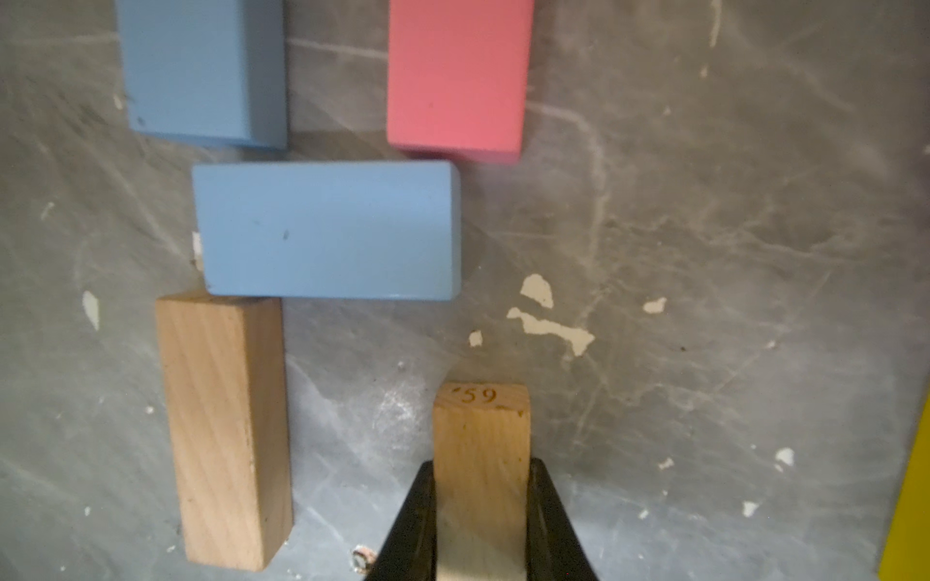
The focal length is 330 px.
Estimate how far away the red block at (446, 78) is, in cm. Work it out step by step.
Real span ~ 2.8 cm
Endpoints: (388, 77), (526, 81)
Apparent span = sqrt((526 - 388)**2 + (81 - 77)**2) = 138 px
Distance from the camera = focal length * real span / apparent span = 330 * 2.8 / 138 = 6.7 cm
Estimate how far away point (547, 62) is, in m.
0.07
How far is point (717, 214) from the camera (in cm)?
7.8
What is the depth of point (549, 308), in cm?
8.5
